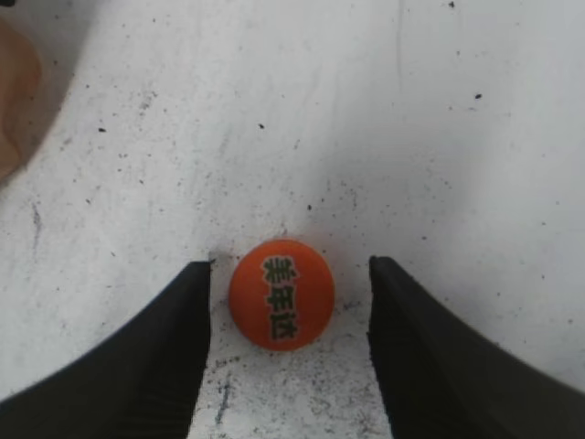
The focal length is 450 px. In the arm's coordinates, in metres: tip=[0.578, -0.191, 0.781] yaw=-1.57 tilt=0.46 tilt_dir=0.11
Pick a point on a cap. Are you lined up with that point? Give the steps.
Cap: at (281, 294)
Going straight down, the gripper lands at: (290, 296)
Gap right in the picture ~ -0.003 m
Gap up in the picture ~ 0.001 m
Picture right, in the arm's axes = (cos(yaw), sin(yaw)) = (cos(-1.57), sin(-1.57)) = (0.001, -1.000)
Picture up, in the arm's axes = (-sin(yaw), cos(yaw)) = (1.000, 0.001)
Move = gap right * picture right + gap up * picture up = -0.003 * (0.001, -1.000) + 0.001 * (1.000, 0.001) = (0.001, 0.003) m
Goal = tip + move = (0.578, -0.191) + (0.001, 0.003) = (0.579, -0.188) m
Distance to move = sqrt(0.001**2 + 0.003**2) = 0.003 m
Lined up (within 0.02 m)? 0.003 < 0.02, so yes
